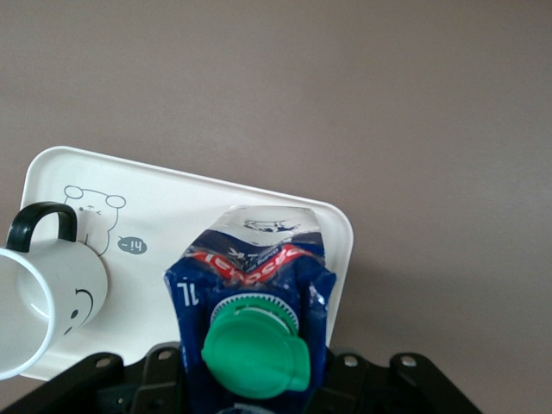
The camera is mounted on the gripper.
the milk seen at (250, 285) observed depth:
10.8 centimetres.
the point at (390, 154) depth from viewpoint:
31.8 centimetres.
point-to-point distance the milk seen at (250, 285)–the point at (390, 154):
25.1 centimetres.
